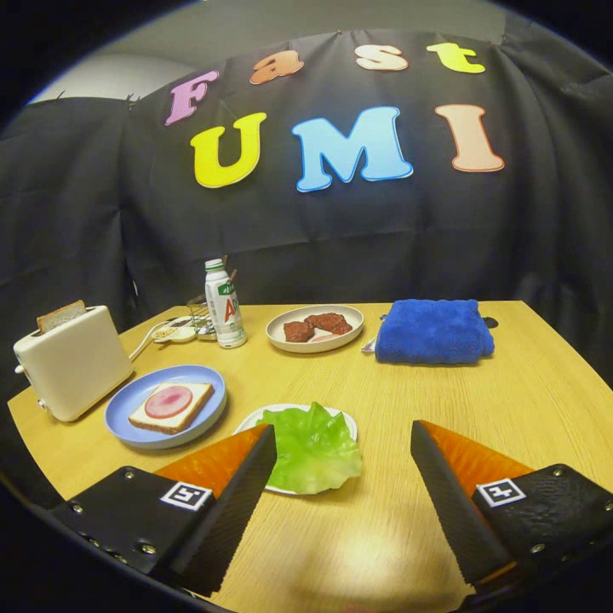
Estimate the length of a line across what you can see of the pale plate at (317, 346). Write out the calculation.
Physical size ≈ 20.8 cm
Edges: (268, 336), (363, 322)
Apparent size = √((363 - 268)² + (336 - 322)²) = 96 px
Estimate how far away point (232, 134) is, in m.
0.705
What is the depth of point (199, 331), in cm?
59.5
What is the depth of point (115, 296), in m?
0.868
